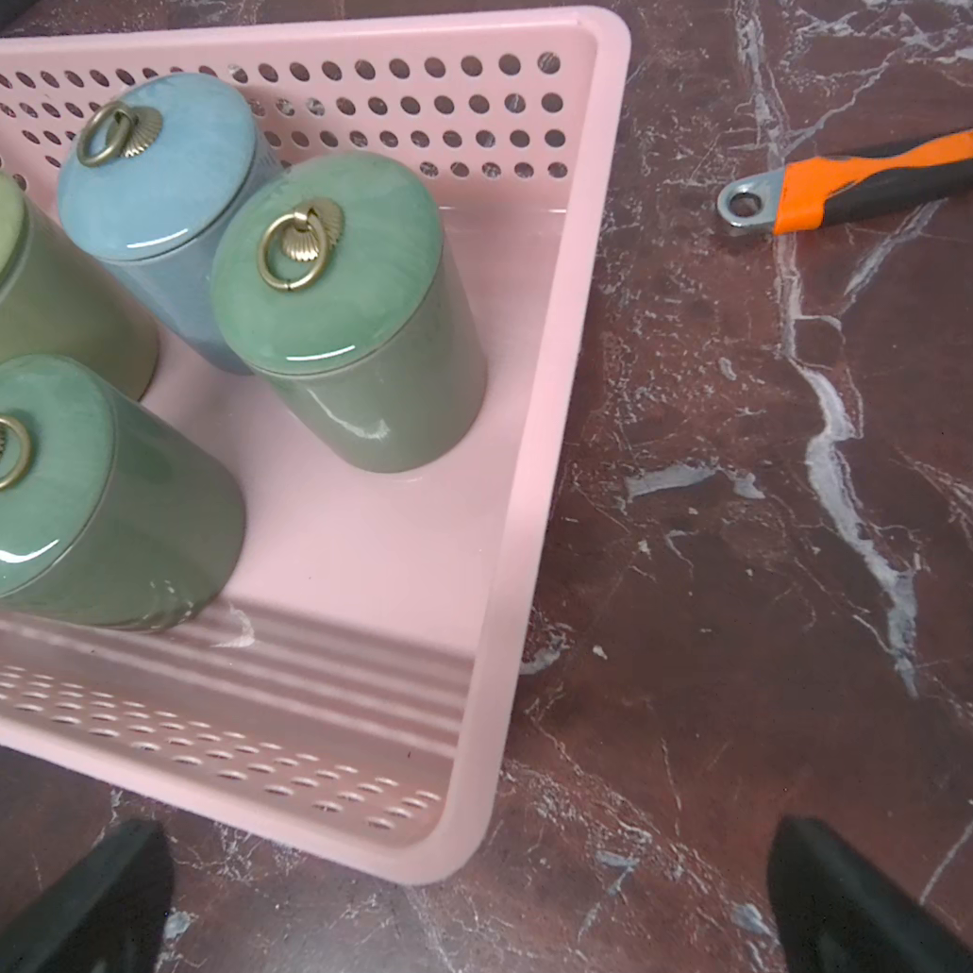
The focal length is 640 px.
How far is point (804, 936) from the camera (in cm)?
8.7
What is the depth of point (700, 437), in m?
0.248
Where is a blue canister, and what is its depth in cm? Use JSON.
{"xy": [170, 159], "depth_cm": 22.2}
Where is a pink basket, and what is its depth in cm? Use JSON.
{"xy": [308, 714], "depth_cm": 24.5}
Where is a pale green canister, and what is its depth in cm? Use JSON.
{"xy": [69, 513], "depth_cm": 19.3}
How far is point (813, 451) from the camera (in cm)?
23.8
